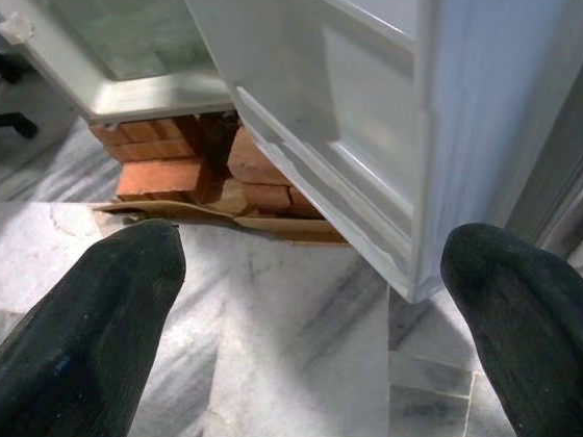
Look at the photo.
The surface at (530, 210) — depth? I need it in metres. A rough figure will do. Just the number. 0.39
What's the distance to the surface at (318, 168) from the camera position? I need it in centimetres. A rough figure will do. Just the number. 52
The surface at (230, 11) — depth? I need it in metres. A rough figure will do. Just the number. 0.45
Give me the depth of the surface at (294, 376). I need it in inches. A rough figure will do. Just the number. 29
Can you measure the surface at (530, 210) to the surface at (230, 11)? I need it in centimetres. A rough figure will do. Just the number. 36
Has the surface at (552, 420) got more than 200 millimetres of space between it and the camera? no
